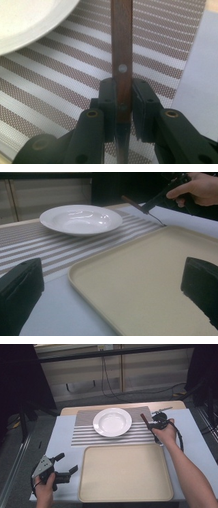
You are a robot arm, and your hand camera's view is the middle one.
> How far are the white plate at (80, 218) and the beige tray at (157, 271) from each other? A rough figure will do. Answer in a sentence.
I'd say 28 centimeters.
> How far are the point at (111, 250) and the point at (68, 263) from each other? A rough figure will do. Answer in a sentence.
I'd say 9 centimeters.
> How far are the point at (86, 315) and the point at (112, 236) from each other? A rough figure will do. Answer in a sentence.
I'd say 23 centimeters.
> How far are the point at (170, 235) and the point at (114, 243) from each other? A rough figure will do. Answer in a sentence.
I'd say 17 centimeters.
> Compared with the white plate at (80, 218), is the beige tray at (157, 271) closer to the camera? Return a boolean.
True
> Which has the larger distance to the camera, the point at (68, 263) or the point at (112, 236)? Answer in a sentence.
That would be the point at (112, 236).
